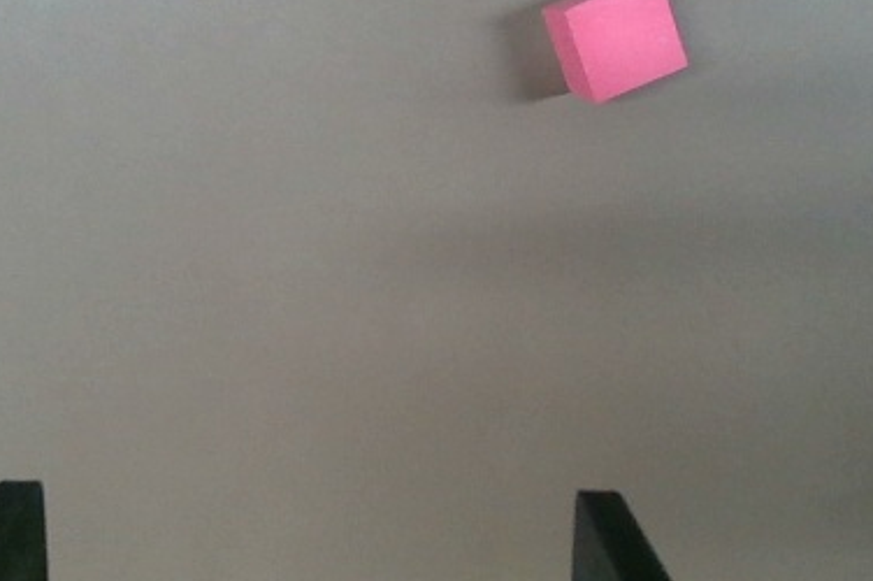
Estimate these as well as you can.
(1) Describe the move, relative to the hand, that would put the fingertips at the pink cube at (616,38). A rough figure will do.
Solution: 16 centimetres right, 12 centimetres up and 38 centimetres forward
